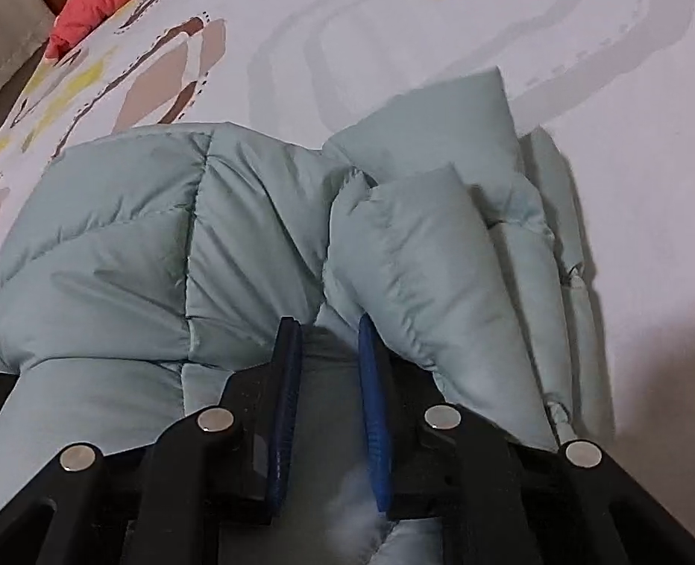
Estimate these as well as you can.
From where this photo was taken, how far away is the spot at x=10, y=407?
It's roughly 10.4 cm from the lens.

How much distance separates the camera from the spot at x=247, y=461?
Somewhere near 7.4 cm.

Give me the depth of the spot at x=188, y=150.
Roughly 13.7 cm from the viewpoint.

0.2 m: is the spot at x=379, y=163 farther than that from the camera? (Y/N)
N

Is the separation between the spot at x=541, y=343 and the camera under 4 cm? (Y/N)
N

